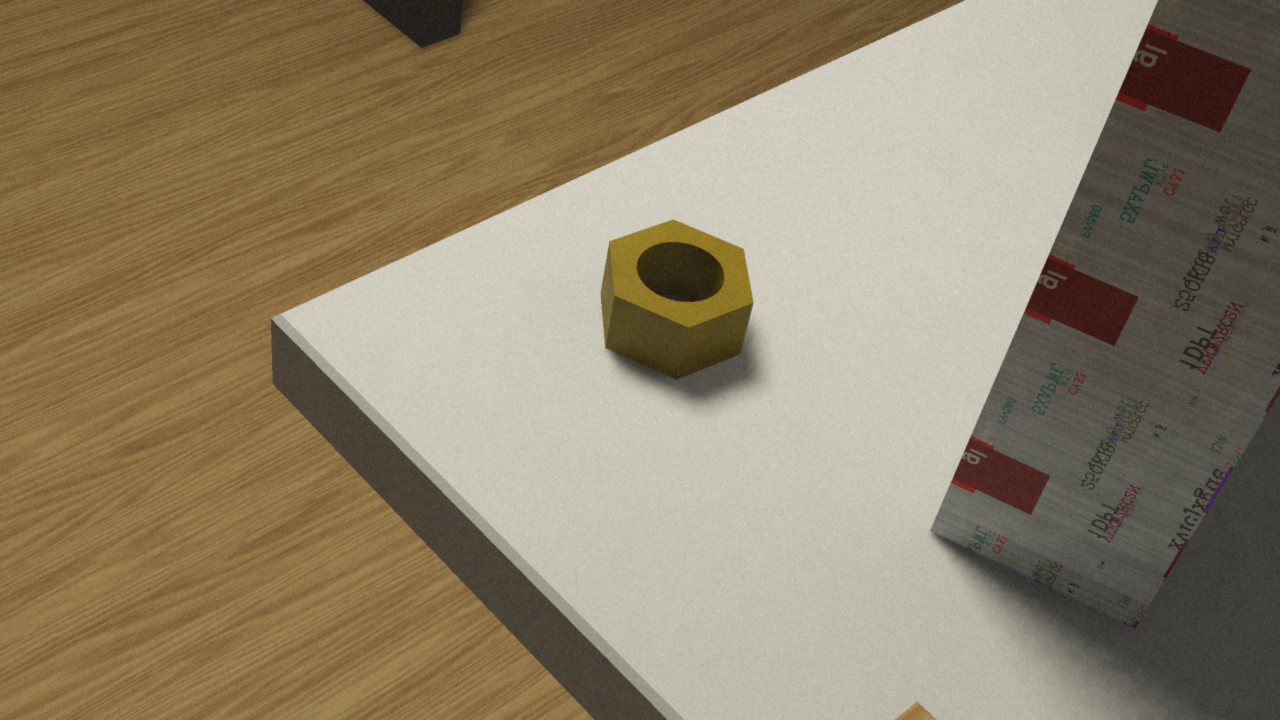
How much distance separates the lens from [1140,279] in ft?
1.117

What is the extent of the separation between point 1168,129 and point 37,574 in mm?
1026

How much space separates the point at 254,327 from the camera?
4.495 ft

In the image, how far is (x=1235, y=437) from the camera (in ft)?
1.159

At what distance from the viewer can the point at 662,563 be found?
39.5 centimetres

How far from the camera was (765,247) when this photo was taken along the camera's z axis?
19.16 inches

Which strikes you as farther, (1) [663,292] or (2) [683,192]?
(2) [683,192]

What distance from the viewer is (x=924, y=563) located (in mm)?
408

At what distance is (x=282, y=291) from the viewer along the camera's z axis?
4.612 feet

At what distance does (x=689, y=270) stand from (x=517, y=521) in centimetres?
9.9

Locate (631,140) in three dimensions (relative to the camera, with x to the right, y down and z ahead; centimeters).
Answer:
(-0.9, -22.4, 163.2)

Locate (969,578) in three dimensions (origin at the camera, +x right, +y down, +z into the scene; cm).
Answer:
(8.4, 5.5, 40.6)

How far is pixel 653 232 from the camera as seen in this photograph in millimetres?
452

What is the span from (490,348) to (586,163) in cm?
117.1

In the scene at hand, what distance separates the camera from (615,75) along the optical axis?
170.9 centimetres

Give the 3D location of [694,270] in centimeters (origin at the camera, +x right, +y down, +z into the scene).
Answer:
(1.6, -2.6, 45.7)

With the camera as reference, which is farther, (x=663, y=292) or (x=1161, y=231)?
(x=663, y=292)

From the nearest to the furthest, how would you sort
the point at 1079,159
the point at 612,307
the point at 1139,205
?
the point at 1139,205 < the point at 612,307 < the point at 1079,159

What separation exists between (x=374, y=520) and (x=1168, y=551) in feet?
3.039

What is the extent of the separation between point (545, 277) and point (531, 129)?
118.0 centimetres

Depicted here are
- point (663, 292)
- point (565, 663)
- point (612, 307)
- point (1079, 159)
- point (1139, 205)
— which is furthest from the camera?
point (1079, 159)

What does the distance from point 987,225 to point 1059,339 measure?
0.513 feet
